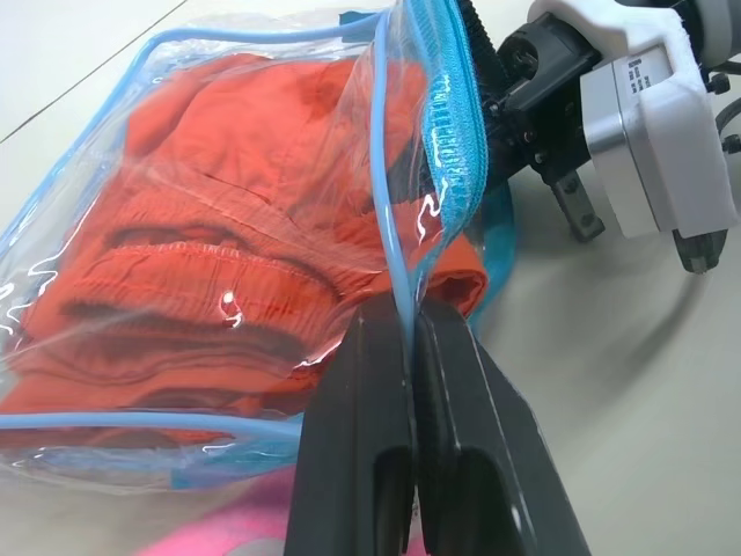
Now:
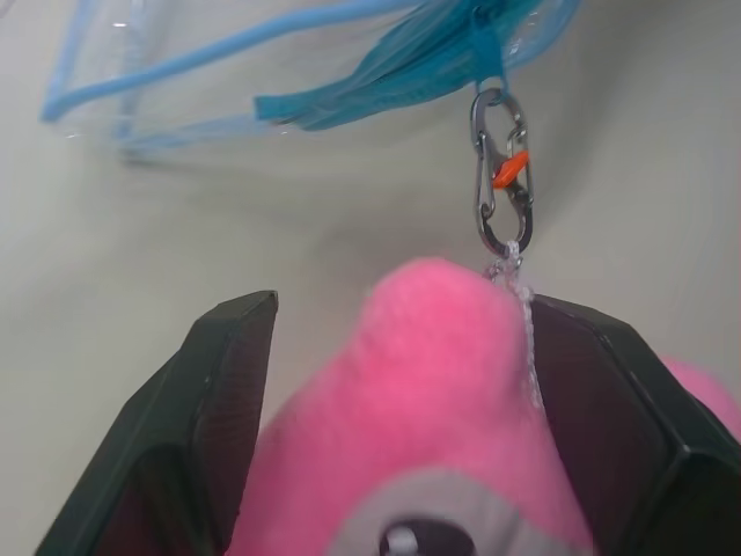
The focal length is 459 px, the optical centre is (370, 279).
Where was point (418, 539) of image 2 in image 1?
out of view
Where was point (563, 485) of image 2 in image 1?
out of view
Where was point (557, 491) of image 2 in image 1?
out of view
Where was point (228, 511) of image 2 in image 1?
on the gripper
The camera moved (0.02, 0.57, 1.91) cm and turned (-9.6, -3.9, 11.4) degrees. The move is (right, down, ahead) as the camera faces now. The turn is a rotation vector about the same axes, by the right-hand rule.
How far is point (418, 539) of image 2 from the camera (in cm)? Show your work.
In image 1: out of view, so can't triangulate
Depth ~ 6.6 cm
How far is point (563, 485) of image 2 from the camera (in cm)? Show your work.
In image 1: out of view, so can't triangulate
Depth ~ 7.5 cm
